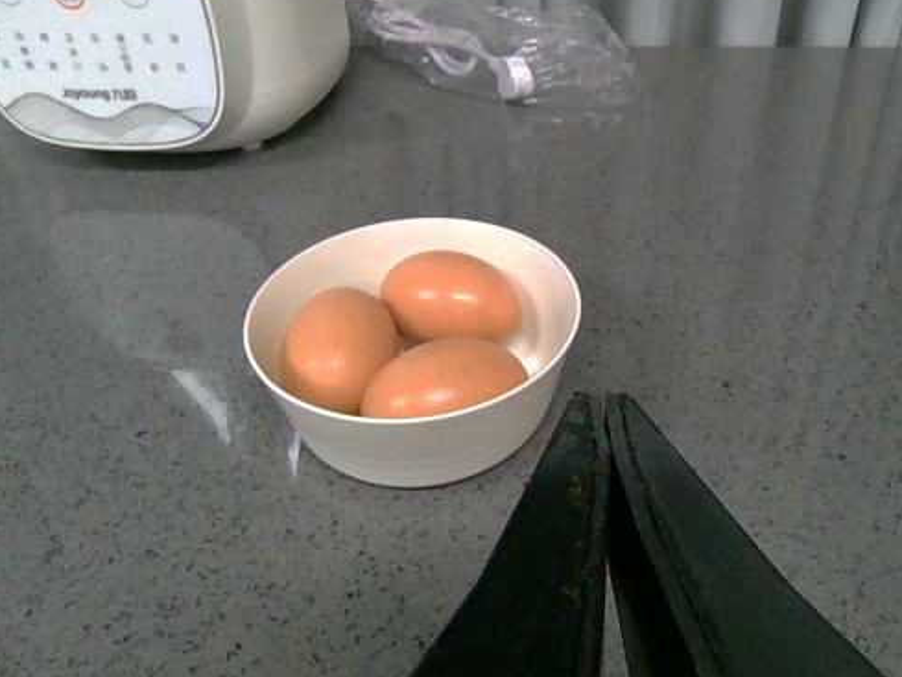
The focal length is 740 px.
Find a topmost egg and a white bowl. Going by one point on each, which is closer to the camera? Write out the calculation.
Topmost egg: at (441, 294), depth ≈ 28.0 cm
White bowl: at (451, 447), depth ≈ 22.7 cm
Comparison: 22.7 < 28.0
Closer: white bowl
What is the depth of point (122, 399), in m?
0.29
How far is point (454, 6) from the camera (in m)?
0.61
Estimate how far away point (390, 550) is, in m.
0.23
